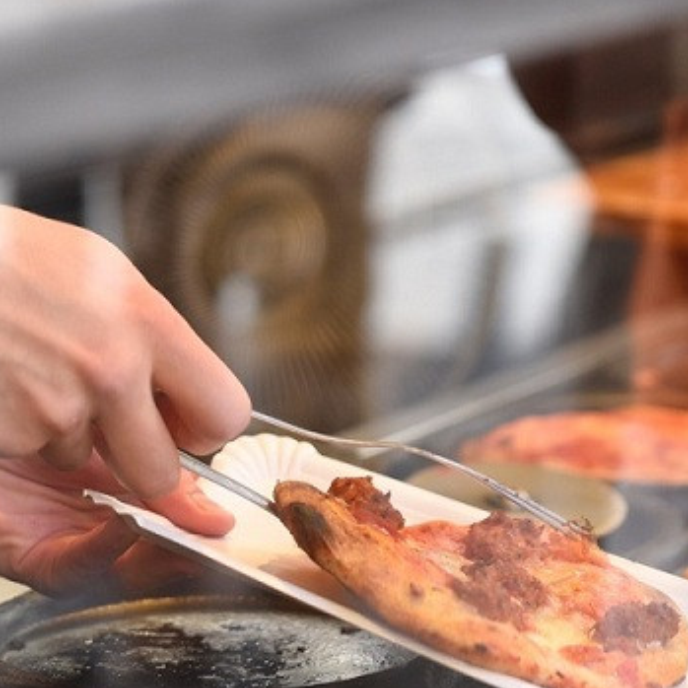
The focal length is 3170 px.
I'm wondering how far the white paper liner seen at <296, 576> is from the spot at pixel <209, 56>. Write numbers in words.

Twenty-nine centimetres.

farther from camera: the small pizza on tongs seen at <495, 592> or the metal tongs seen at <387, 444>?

The metal tongs.

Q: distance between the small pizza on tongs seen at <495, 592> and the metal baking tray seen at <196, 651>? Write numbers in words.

Twelve centimetres.

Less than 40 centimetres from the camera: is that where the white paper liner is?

No.

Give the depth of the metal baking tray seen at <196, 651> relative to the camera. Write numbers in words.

Ninety-nine centimetres.

